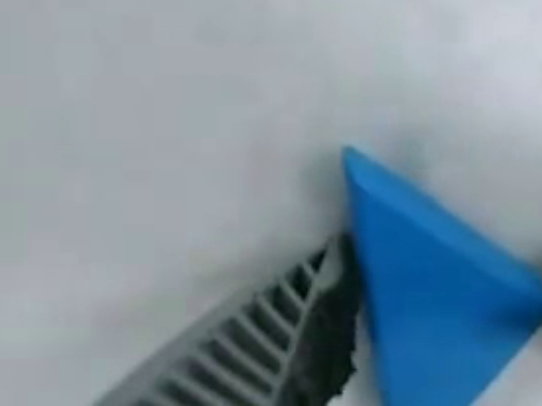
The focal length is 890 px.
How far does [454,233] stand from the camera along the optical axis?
0.126m

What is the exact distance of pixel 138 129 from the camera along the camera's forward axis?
13.1 centimetres

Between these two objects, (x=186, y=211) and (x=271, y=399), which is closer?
(x=271, y=399)

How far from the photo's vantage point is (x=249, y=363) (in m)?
0.105

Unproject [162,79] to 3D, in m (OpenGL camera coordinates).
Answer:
(-0.015, 0.017, -0.128)

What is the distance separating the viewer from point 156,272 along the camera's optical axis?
141 mm

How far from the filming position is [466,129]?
0.126m

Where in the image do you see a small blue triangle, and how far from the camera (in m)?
[436,314], 0.128 m

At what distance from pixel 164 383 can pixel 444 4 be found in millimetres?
60

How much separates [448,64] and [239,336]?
1.82 inches

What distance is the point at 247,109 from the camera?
12.8cm

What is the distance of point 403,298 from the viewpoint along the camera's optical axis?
0.126m

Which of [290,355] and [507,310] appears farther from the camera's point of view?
[507,310]

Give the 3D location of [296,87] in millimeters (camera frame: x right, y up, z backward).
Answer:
(3, 16, -126)

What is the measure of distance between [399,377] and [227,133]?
0.043 metres

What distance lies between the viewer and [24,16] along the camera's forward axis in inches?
4.95

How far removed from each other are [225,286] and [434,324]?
33 millimetres
